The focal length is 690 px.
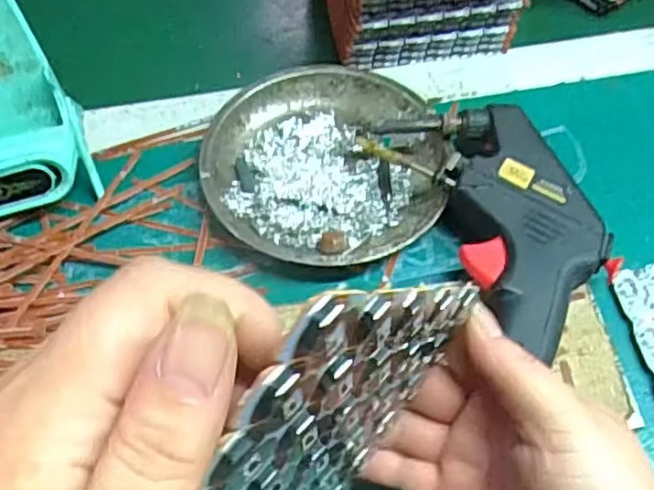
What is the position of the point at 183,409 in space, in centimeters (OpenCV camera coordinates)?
(-2.7, 3.1, 12.8)

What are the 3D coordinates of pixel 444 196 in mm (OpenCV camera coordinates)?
(66, -27, 383)

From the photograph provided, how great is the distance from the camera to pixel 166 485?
125 mm

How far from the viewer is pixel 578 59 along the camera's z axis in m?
0.475

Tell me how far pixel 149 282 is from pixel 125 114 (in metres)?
0.330

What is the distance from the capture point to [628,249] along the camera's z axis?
0.390 m

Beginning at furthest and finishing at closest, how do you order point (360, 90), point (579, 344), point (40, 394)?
point (360, 90), point (579, 344), point (40, 394)

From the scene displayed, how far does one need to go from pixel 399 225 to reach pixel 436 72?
0.441ft

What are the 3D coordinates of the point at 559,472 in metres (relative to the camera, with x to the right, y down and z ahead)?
(0.076, 0.075, 0.226)

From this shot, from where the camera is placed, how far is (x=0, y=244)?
14.91 inches

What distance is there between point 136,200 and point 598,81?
315 mm

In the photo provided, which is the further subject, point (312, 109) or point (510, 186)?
point (312, 109)

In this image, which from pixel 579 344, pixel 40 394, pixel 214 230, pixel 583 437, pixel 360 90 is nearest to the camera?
pixel 40 394

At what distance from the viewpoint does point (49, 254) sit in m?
0.372

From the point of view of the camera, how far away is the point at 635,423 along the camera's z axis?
0.330 m

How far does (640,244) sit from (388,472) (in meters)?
0.208

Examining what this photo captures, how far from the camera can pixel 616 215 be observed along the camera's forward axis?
402 mm

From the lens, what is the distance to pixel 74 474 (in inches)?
5.00

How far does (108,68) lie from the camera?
451 mm

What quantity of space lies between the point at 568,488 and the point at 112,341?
0.161 metres

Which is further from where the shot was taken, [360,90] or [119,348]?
[360,90]

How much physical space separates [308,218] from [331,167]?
40 millimetres

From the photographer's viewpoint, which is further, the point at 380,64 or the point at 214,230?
the point at 380,64
